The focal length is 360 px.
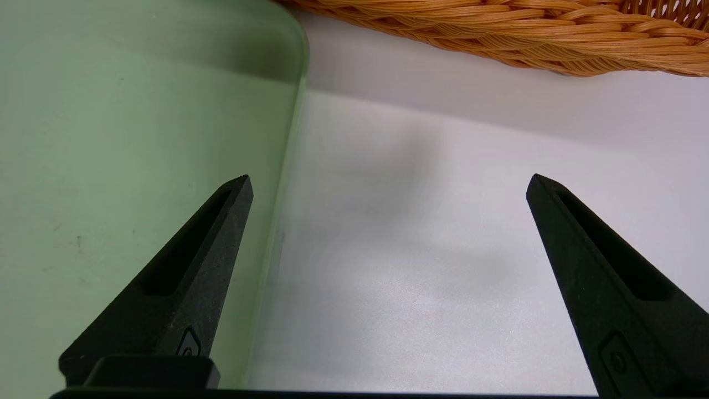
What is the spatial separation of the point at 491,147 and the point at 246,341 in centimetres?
18.4

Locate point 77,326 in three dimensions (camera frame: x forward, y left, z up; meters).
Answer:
(0.199, 0.156, -0.069)

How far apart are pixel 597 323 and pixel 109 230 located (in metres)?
0.231

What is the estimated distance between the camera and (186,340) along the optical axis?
7.2cm

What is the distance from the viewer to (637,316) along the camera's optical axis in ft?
0.221

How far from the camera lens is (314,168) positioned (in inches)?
8.38

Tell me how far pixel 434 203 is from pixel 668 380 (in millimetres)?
157

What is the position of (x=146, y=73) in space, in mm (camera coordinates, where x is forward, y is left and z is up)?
(210, 124, 75)

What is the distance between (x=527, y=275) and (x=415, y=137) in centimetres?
10.6

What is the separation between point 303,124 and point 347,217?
0.200ft

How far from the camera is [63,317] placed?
0.652 feet

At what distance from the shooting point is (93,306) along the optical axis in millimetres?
200

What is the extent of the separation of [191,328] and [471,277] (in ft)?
0.568

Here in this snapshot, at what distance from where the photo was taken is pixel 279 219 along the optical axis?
21.0 cm

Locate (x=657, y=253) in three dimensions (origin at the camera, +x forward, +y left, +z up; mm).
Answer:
(220, -186, -32)

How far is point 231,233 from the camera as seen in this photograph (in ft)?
0.329

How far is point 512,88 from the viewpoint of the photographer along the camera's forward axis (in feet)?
0.731

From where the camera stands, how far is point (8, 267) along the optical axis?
0.652ft
